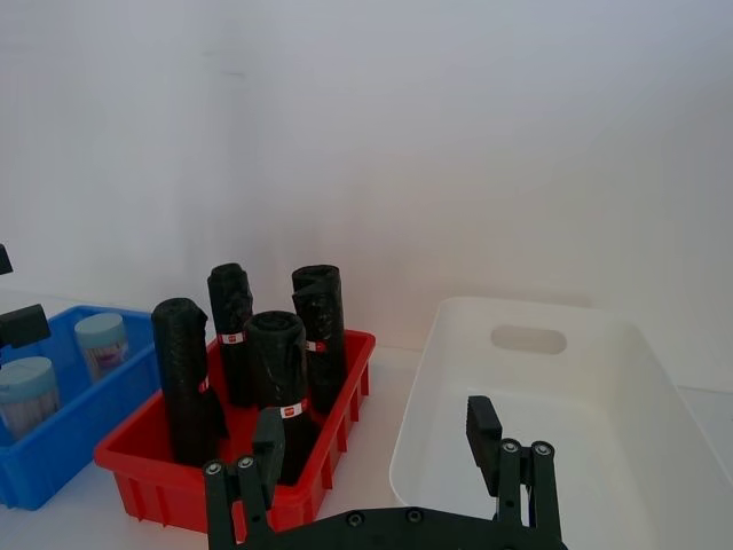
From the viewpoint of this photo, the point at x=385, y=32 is 48 cm away.
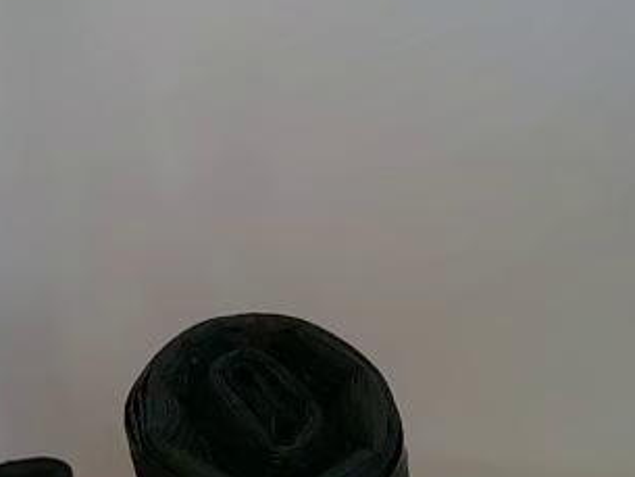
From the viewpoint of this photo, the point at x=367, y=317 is 45 cm away.
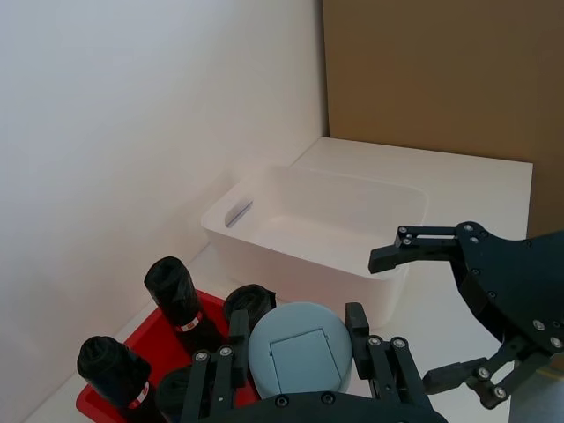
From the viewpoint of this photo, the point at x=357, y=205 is 58 cm away.
